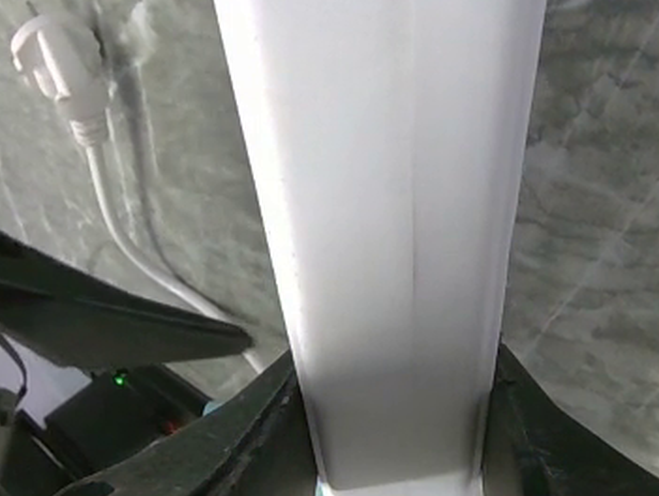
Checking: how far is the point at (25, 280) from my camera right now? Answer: About 23.3 centimetres.
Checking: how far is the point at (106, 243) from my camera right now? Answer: About 44.9 centimetres.
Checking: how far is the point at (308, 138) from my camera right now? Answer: About 8.3 centimetres.
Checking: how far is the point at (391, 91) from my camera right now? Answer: About 7.8 centimetres.
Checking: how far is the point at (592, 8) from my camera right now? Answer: About 14.5 centimetres.
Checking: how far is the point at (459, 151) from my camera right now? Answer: About 8.2 centimetres.
